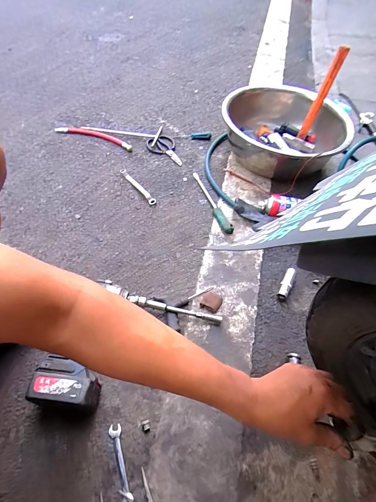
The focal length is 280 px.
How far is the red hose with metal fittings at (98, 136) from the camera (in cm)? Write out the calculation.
Edge pixels: (55, 128), (132, 149)
True span across the view ≈ 30.2 cm
Span in pixels = √((132 − 55)² + (149 − 128)²) = 80 px
Distance from the camera = focal length × true span / span in pixels = 280 × 30.2 / 80 = 105.7 cm
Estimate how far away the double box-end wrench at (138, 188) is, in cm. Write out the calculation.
Edge pixels: (120, 170), (155, 205)
True span across the view ≈ 15.8 cm
Span in pixels = √((155 − 120)² + (205 − 170)²) = 49 px
Distance from the camera = focal length × true span / span in pixels = 280 × 15.8 / 49 = 90.3 cm
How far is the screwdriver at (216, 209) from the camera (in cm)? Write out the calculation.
Edge pixels: (192, 174), (232, 233)
True span across the view ≈ 21.4 cm
Span in pixels = √((232 − 192)² + (233 − 174)²) = 71 px
Distance from the camera = focal length × true span / span in pixels = 280 × 21.4 / 71 = 84.4 cm
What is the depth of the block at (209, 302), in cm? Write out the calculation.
Edge pixels: (200, 297), (220, 307)
True span across the view ≈ 5.2 cm
Span in pixels = √((220 − 200)² + (307 − 297)²) = 22 px
Distance from the camera = focal length × true span / span in pixels = 280 × 5.2 / 22 = 66.2 cm
